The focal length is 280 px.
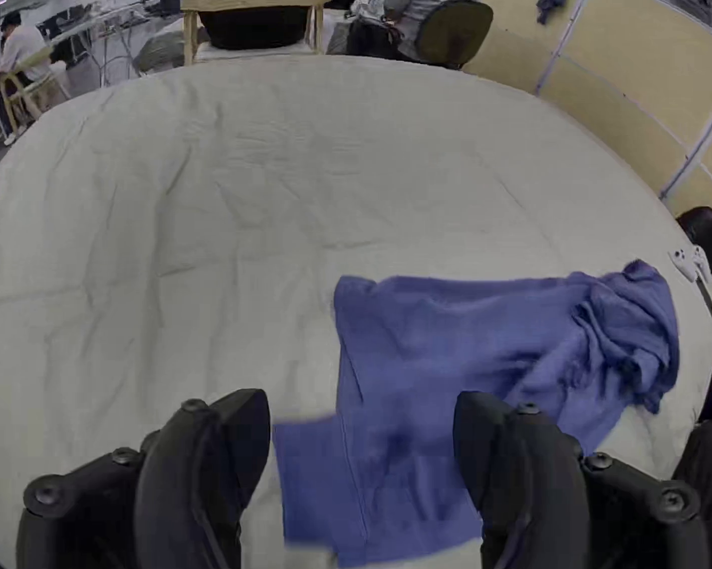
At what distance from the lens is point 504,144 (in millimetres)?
457

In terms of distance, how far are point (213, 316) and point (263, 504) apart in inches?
5.53

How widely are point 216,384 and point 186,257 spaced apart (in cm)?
11.7

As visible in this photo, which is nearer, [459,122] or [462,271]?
[462,271]

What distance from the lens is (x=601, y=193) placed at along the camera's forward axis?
452 millimetres

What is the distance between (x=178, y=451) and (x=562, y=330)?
0.940 feet

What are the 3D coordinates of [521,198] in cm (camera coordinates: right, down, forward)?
(24.3, -12.3, 35.9)

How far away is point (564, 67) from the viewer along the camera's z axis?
1.01 m

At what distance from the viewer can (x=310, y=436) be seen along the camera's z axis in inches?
6.69

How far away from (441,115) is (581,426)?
54.8cm

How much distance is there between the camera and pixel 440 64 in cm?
106.2

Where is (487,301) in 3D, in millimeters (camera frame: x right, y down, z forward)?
(114, 16, 231)

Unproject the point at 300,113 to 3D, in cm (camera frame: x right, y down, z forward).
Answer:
(-8.9, -26.7, 39.0)

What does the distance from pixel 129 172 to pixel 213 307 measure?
0.25 meters

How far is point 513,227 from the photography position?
31.8 centimetres

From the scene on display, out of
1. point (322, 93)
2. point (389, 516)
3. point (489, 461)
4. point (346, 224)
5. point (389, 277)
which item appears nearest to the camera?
point (489, 461)

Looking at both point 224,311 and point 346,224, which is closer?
point 224,311

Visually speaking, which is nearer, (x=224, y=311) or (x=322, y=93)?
(x=224, y=311)

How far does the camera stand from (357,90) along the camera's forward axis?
48.0cm

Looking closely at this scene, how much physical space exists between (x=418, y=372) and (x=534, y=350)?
0.10 metres

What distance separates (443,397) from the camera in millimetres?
192

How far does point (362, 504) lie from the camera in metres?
0.15

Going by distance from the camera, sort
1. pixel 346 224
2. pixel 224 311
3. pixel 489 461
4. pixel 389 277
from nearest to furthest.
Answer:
pixel 489 461 → pixel 224 311 → pixel 389 277 → pixel 346 224
